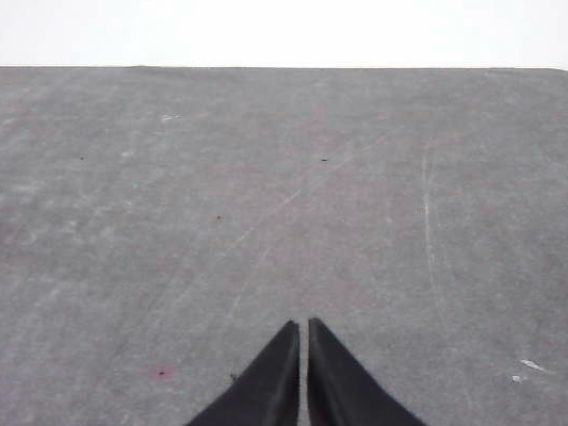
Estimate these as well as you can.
Need to know the nearer one: the point at [447, 420] or the point at [164, 238].

The nearer one is the point at [447, 420].

What is the distance between the camera and the point at [195, 314] in mm?

About 284 millimetres.

What's the as-the-crow-flies distance from the point at [187, 140] to the point at [261, 174] in mm?

106 millimetres or so.

